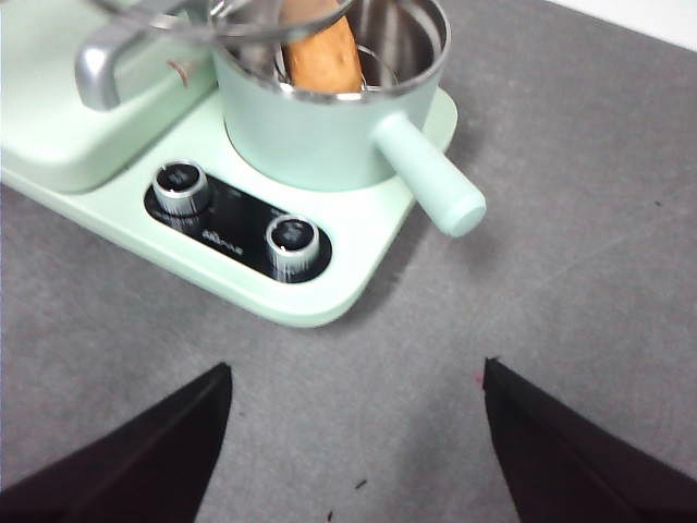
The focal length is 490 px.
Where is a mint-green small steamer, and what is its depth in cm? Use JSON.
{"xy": [310, 141], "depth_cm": 31.1}
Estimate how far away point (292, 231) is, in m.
0.308
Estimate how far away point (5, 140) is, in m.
0.309
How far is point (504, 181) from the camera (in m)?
0.452
